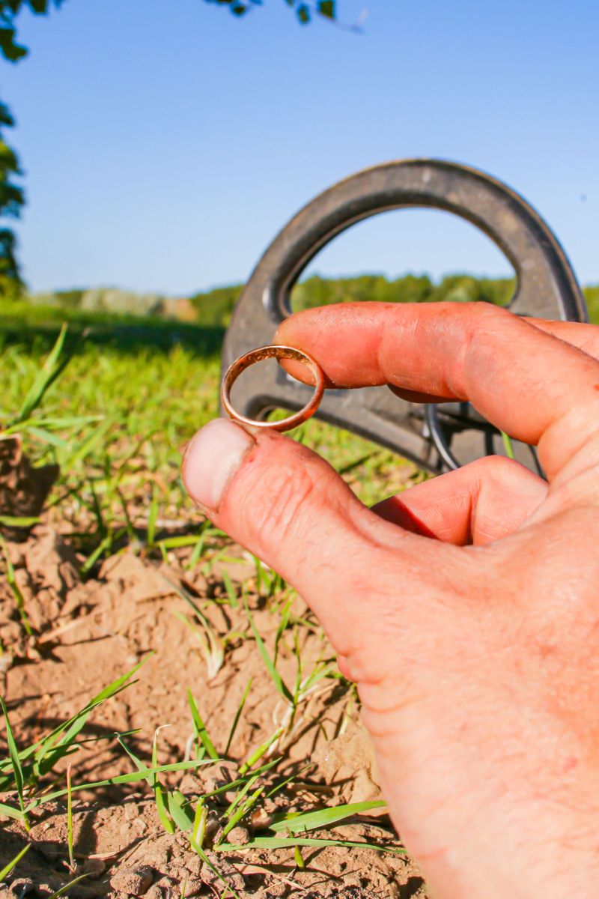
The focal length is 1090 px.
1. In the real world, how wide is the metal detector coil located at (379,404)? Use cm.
Roughly 23 centimetres.
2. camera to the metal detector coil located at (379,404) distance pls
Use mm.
It's about 751 millimetres away.
